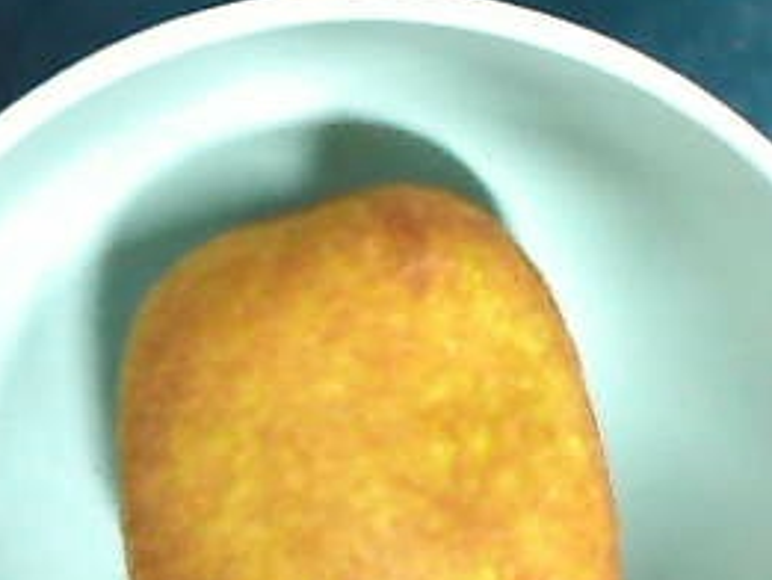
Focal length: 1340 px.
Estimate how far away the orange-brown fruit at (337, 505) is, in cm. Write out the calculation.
Physical span ≈ 5.7 cm
Edges: (122, 530), (606, 475)
Span in pixels = √((606 − 122)² + (530 − 475)²) = 487 px
Distance = focal length × physical span / span in pixels = 1340 × 5.7 / 487 = 15.7 cm
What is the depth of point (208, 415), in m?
0.15
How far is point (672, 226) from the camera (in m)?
0.16
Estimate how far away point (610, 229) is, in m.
0.17
